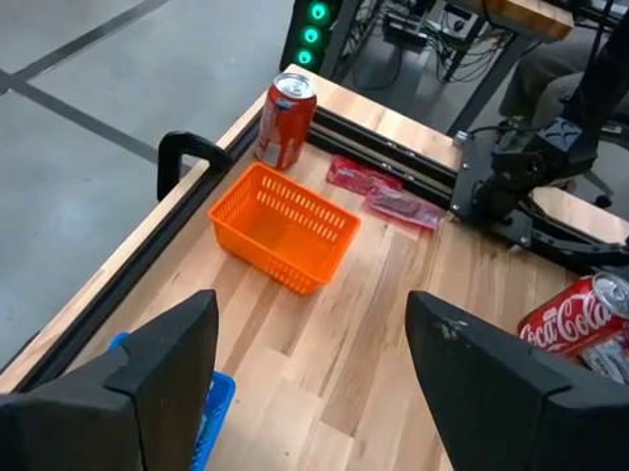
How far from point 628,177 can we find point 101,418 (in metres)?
3.175

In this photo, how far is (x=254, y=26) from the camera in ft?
8.408

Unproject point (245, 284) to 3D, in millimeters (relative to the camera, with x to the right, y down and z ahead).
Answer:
(-81, 57, 488)

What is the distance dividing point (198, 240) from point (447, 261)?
33.7 centimetres

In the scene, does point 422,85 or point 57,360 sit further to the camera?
point 422,85

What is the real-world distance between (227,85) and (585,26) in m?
1.487

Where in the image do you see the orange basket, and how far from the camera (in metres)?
[286, 229], 0.551 metres

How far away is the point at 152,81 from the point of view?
1.994 meters

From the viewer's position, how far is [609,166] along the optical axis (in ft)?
8.603

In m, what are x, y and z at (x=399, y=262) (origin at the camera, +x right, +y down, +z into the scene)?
(0.110, 0.036, 0.574)

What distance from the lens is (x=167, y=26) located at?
2313 mm

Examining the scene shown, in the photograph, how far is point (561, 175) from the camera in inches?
22.03

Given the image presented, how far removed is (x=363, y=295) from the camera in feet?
1.730

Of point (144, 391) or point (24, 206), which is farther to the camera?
point (24, 206)

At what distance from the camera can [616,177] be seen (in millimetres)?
2573

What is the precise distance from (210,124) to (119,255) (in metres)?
1.583

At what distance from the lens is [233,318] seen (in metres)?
0.458

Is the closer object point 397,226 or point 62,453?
point 62,453
